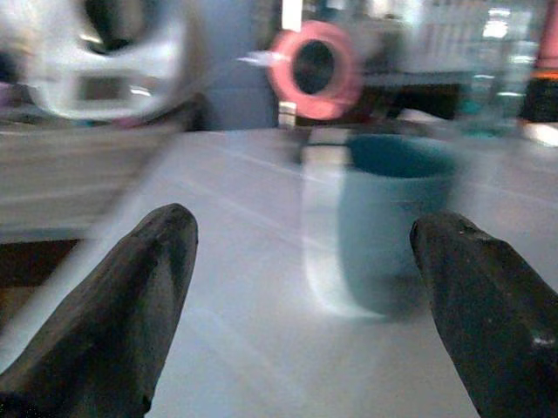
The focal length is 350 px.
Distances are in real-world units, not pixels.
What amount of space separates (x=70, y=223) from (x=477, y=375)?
339 mm

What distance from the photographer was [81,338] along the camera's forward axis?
0.182ft

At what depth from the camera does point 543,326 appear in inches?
2.28

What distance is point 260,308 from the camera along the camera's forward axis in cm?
19.9

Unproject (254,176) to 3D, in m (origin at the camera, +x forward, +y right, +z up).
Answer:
(0.391, -0.026, 0.030)

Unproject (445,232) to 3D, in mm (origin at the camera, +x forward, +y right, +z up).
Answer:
(86, 40, -7)

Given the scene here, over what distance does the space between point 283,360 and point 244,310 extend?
0.041 m

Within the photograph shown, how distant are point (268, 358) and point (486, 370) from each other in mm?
118

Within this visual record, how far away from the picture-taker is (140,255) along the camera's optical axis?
7.0 centimetres

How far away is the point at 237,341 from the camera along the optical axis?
0.585 feet

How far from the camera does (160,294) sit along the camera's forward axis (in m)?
0.074

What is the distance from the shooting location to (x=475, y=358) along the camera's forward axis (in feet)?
0.233

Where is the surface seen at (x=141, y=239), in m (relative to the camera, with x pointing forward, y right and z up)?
(0.076, -0.029, -0.008)

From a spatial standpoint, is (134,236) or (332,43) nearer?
(134,236)

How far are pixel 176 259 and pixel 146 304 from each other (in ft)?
0.058

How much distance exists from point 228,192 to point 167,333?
0.278 m

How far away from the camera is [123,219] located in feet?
1.033

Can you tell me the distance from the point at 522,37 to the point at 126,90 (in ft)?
2.053

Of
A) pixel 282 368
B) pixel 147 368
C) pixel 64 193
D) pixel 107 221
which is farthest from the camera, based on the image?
pixel 64 193

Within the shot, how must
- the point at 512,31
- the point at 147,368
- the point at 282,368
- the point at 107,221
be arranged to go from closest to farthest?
the point at 147,368 → the point at 282,368 → the point at 107,221 → the point at 512,31

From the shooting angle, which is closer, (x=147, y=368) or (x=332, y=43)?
(x=147, y=368)

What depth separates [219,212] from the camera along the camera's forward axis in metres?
0.313

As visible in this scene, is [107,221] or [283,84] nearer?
[107,221]
